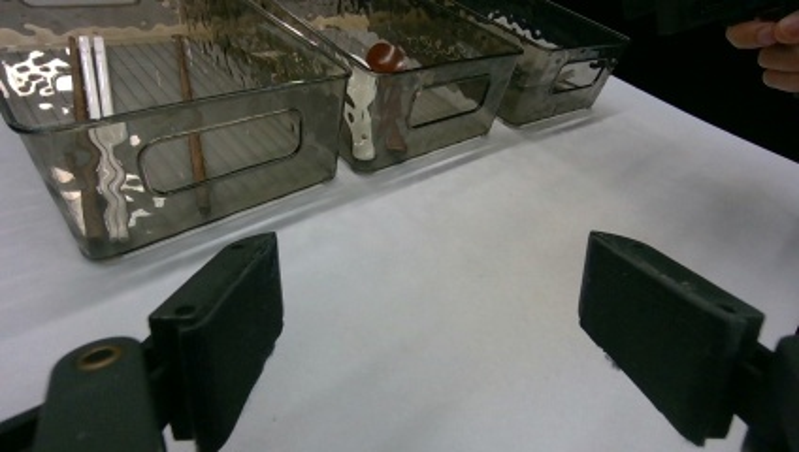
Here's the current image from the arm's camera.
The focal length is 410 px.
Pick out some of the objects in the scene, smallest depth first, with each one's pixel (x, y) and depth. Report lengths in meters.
- clear gray plastic bin: [144, 121], 0.171 m
- brown stick: [95, 226], 0.186 m
- brown stick: [196, 159], 0.259 m
- clear gray plastic bin: [449, 85], 0.307 m
- white stick: [100, 55], 0.339 m
- white stick: [83, 44], 0.343 m
- clear gray plastic bin: [568, 59], 0.368 m
- brown ball: [383, 57], 0.401 m

